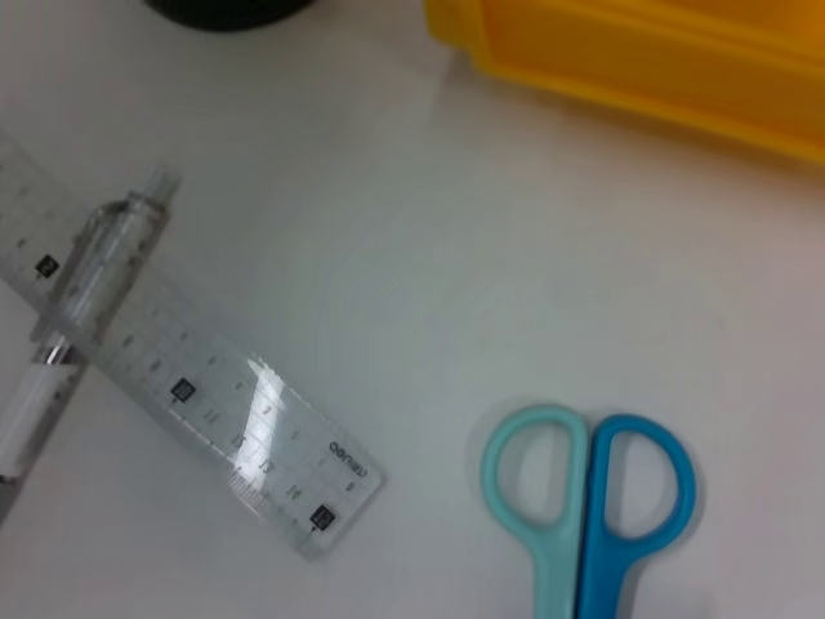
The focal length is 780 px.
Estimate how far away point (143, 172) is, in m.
0.229
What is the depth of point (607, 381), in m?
0.207
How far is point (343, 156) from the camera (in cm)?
22.5
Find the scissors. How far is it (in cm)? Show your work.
Pixel: (583, 566)
Endpoints: (491, 511), (692, 511)
Apparent size = 692 - 491 = 201 px
Actual size ≈ 5.0 cm
Distance from the camera = focal length * actual size / apparent size = 780 * 5.0 / 201 = 19.4 cm
